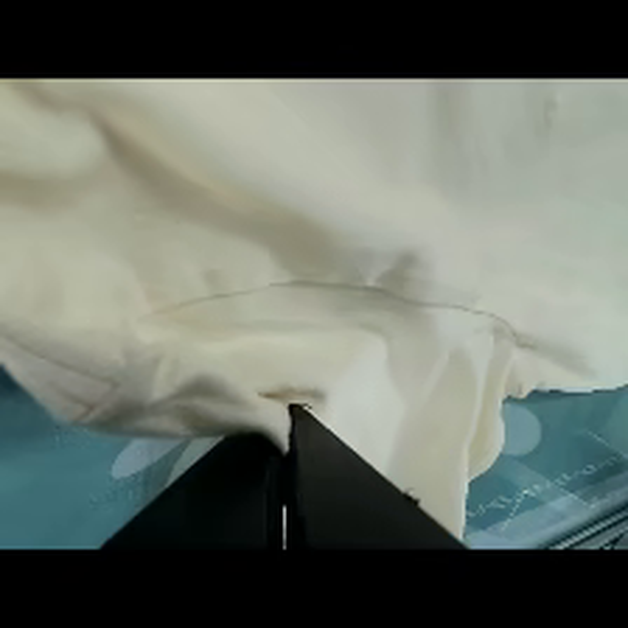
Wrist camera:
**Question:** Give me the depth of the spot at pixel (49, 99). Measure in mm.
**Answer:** 117 mm

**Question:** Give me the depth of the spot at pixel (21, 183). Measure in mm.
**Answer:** 121 mm

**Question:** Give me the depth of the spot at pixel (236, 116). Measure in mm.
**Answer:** 137 mm

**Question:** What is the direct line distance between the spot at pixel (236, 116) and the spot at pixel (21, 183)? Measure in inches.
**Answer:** 1.7 in

